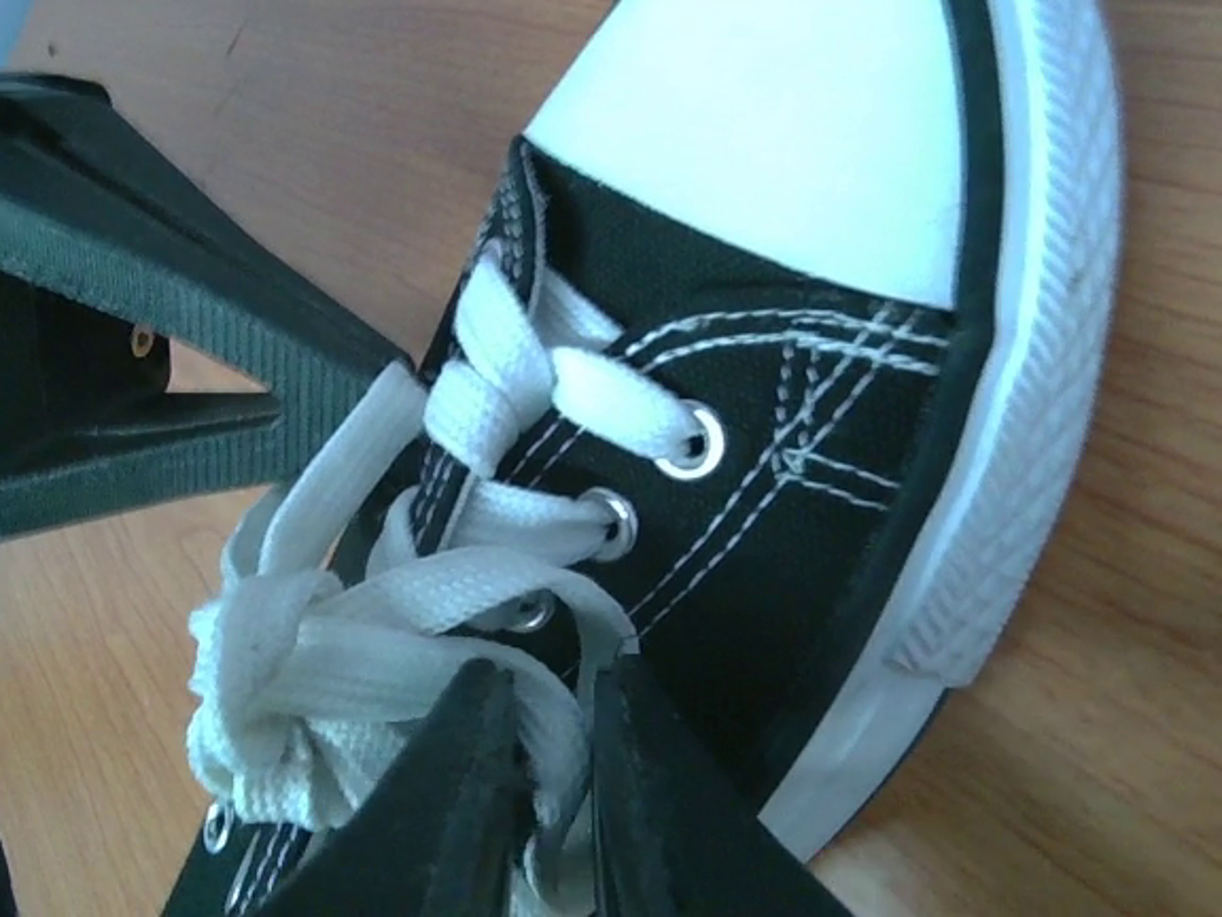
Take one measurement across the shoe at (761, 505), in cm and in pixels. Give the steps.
Real size ≈ 7.9 cm
Opposite edges: (458, 289), (981, 663)
Apparent size = √((981 − 458)² + (663 − 289)²) = 643 px
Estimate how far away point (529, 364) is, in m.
0.103
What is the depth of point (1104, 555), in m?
0.096
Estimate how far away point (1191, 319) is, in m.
0.096
